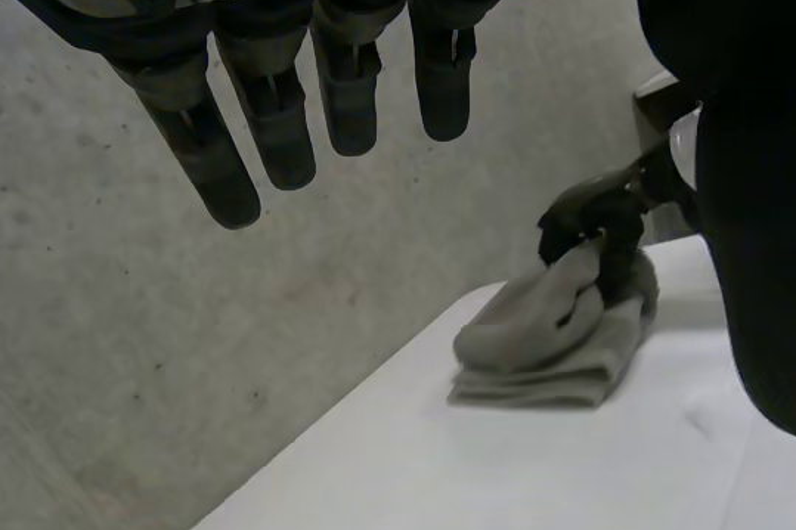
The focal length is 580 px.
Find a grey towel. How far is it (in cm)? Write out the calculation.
Pixel: (581, 371)
Edges: (553, 281), (553, 406)
Apparent span = 406 − 281 = 125 px
Actual span ≈ 11.6 cm
Depth = focal length × actual span / apparent span = 580 × 11.6 / 125 = 53.8 cm
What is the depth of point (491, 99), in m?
1.120
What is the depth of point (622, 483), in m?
0.385
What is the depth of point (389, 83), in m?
0.920
